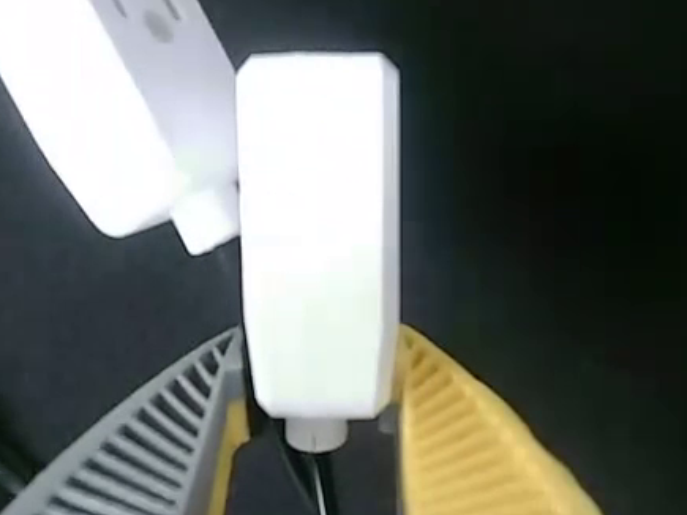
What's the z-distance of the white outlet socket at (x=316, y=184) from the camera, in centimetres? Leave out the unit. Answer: 9.6
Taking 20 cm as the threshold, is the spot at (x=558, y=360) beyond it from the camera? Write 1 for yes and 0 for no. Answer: 0
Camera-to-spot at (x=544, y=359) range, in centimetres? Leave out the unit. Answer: 16.3
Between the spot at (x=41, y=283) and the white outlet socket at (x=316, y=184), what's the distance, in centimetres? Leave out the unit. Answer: 13.2
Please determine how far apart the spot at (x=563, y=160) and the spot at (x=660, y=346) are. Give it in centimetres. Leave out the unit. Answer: 4.5
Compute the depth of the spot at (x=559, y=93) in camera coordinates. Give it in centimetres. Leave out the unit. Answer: 15.9
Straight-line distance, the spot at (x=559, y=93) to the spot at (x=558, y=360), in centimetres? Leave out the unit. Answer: 5.9
